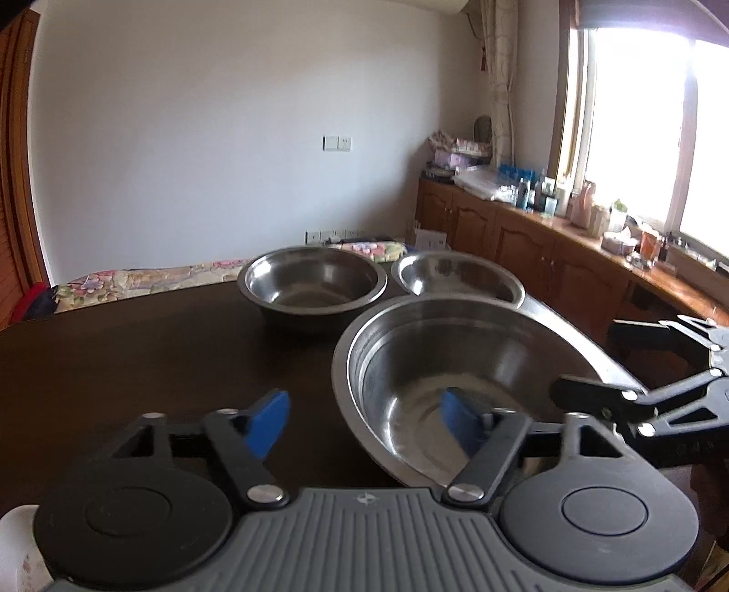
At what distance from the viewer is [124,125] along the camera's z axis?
48.10 inches

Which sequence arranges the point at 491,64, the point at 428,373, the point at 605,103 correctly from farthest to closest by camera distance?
the point at 491,64, the point at 605,103, the point at 428,373

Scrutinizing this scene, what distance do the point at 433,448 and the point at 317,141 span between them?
1.871 meters

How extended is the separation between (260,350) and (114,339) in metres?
0.145

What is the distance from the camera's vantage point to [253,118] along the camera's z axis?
4.923 ft

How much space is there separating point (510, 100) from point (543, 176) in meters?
0.519

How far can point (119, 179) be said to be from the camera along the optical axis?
1355 millimetres

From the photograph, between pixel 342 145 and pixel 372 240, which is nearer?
pixel 342 145

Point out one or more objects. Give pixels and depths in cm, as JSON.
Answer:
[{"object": "desk", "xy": [136, 364], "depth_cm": 22.3}]

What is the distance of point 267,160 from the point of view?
165.2 cm

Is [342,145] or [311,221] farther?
[311,221]

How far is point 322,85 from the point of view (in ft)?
5.024

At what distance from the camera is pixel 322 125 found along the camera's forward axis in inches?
65.27

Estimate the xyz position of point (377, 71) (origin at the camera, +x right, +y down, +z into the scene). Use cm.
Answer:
(4.3, -140.9, 157.8)

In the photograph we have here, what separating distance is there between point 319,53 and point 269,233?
3.588 feet

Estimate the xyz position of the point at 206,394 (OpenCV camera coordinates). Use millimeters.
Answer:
(-113, 53, 211)

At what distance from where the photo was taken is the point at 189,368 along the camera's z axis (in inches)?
9.03

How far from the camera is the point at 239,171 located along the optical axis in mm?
1625
